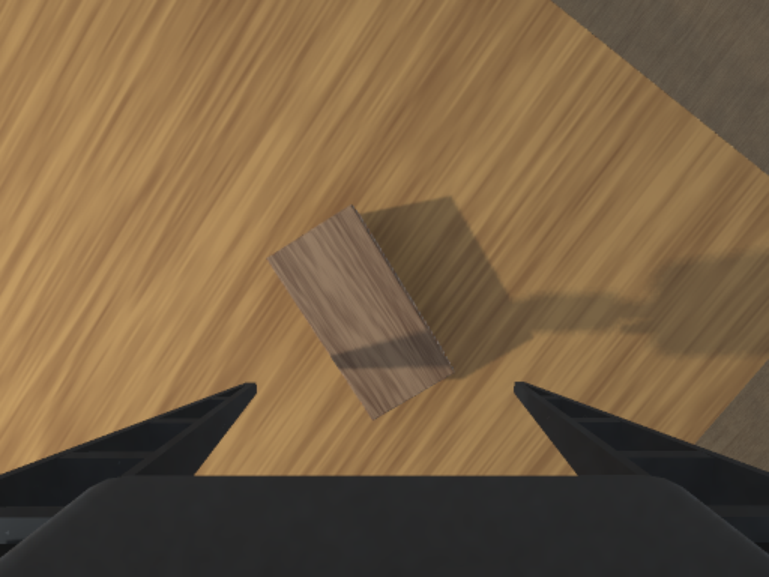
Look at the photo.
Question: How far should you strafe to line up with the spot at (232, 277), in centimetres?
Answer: 8.3 centimetres to the left

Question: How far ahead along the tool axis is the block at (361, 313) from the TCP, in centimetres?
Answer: 2.0 centimetres

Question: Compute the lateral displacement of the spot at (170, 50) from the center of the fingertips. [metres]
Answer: 0.108 metres to the left

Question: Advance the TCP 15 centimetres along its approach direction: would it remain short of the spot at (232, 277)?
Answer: no

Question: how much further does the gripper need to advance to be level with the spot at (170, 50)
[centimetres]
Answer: 6.3 centimetres

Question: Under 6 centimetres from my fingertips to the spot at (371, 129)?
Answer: no

